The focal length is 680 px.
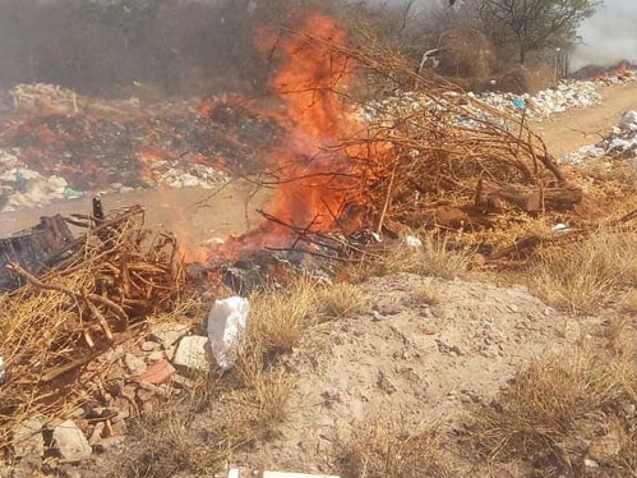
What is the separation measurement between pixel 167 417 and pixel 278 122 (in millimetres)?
7771

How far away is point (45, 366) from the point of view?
342 cm

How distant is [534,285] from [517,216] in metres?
1.47

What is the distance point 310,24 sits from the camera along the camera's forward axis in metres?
7.09

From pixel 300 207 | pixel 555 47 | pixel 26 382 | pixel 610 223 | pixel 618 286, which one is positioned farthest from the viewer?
pixel 555 47

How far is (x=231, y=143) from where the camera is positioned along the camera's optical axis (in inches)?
424

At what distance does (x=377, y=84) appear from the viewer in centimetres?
671

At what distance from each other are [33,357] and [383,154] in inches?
138

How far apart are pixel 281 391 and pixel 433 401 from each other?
2.29 ft

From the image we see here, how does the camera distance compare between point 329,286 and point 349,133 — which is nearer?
point 329,286

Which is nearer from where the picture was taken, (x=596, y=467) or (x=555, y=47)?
(x=596, y=467)

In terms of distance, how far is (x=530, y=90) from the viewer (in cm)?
1489

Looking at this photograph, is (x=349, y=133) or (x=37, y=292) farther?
(x=349, y=133)

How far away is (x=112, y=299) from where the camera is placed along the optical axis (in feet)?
13.0

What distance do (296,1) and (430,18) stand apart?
5.02 m

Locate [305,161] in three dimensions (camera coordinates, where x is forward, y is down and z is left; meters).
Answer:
(6.15, -0.70, 0.11)

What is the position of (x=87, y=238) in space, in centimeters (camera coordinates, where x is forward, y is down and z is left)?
(396, -1, 132)

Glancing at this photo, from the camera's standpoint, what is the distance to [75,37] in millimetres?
14397

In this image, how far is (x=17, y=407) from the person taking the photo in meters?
3.22

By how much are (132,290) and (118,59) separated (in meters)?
11.2

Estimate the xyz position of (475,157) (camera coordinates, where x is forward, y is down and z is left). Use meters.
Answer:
(6.06, -0.73, -1.42)

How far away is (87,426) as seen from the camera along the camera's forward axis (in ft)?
10.7

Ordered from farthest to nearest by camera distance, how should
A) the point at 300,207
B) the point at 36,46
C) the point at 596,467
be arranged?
the point at 36,46 → the point at 300,207 → the point at 596,467
